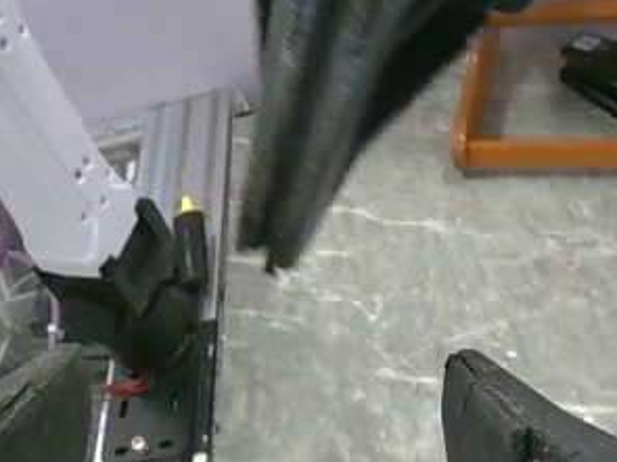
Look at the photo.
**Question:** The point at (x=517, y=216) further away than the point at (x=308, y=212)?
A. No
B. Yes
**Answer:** B.

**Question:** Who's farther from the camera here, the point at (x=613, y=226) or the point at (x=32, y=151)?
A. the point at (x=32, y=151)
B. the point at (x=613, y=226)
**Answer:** B.

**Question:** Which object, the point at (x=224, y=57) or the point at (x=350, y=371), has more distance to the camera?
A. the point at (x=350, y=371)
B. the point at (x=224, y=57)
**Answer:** B.

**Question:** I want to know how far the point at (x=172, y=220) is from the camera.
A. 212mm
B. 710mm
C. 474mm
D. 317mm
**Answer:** B.

